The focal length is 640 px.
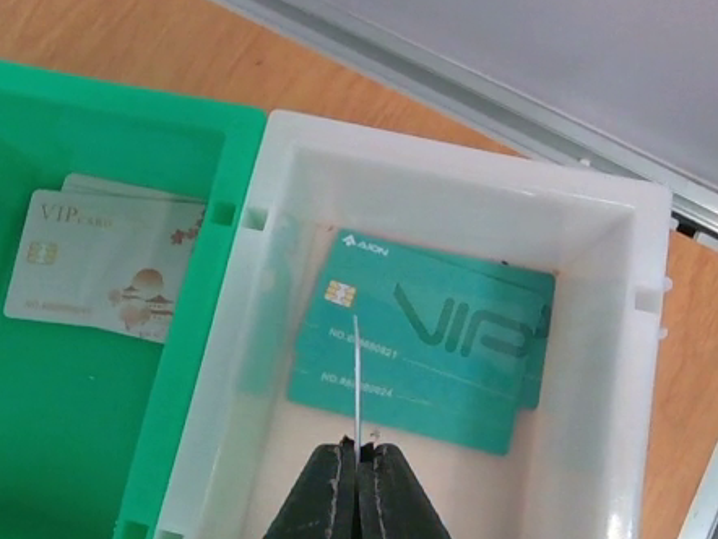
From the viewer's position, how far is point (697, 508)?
23.7cm

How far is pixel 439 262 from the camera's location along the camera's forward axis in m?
0.254

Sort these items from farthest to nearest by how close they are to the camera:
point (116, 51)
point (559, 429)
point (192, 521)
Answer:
point (116, 51), point (559, 429), point (192, 521)

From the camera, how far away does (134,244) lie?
256mm

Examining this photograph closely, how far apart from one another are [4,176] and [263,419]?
0.451ft

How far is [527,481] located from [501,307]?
0.064 meters

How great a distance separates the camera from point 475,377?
24.2cm

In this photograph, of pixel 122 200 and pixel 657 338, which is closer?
pixel 657 338

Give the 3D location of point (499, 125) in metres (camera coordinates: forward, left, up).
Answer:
(0.320, -0.071, 0.072)

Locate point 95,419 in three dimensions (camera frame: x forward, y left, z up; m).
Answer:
(0.243, 0.101, -0.057)

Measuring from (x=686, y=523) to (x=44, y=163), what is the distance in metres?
0.283

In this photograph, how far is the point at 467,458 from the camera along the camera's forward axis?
237 millimetres

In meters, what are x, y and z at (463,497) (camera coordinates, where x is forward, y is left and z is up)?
(0.234, -0.038, -0.083)

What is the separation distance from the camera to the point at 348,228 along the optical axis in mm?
256

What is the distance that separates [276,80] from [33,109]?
0.108 meters

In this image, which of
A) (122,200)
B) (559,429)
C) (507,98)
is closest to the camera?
(559,429)

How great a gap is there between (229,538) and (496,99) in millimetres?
237

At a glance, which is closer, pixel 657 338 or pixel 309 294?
pixel 657 338

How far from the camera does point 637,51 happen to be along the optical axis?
25.6 cm

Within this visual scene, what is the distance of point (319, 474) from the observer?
0.268 ft

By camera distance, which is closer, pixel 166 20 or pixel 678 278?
pixel 678 278

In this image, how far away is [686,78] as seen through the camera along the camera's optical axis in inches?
10.08

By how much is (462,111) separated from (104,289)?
7.47 inches
